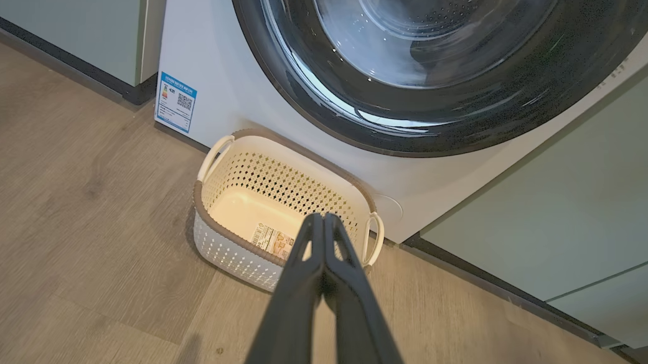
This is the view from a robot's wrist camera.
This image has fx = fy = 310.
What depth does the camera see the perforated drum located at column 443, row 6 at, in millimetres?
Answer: 372
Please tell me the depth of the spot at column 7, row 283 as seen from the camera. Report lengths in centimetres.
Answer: 37.6
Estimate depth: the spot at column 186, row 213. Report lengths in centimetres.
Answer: 53.6
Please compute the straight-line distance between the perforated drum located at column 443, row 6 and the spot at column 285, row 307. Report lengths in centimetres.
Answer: 42.2
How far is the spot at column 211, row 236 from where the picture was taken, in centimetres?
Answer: 42.1
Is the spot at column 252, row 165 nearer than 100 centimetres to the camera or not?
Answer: Yep
